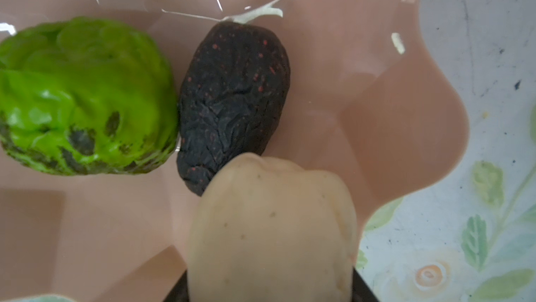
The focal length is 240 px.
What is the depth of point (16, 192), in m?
0.126
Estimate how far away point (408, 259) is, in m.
0.190
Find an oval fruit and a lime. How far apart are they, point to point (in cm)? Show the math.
Oval fruit: at (231, 96), depth ~ 10.1 cm
Lime: at (78, 96), depth ~ 8.4 cm
Difference across the image ~ 5.1 cm
Depth difference = 10.1 - 8.4 = 1.7 cm
Total distance = sqrt(difference across the image**2 + depth difference**2) = sqrt(5.1**2 + 1.7**2) = 5.4 cm
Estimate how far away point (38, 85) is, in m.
0.080
